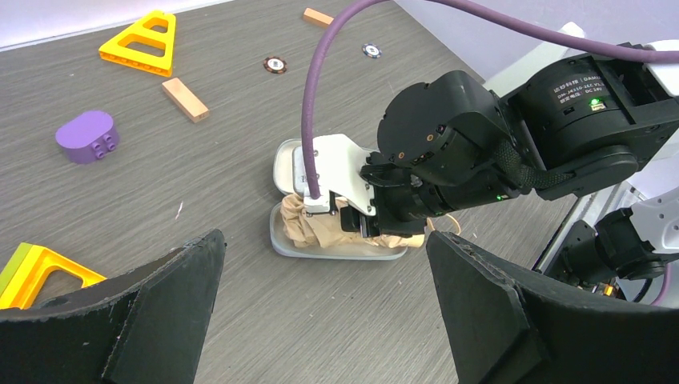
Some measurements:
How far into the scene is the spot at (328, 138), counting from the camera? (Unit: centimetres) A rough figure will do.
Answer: 29 centimetres
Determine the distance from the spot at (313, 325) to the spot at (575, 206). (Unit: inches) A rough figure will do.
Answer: 21 inches
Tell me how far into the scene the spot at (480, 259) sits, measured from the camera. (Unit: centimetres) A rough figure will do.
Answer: 10 centimetres
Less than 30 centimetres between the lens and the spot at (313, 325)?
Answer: no
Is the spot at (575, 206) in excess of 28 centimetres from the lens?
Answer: yes
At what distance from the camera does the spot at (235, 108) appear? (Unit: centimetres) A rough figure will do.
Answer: 52 centimetres
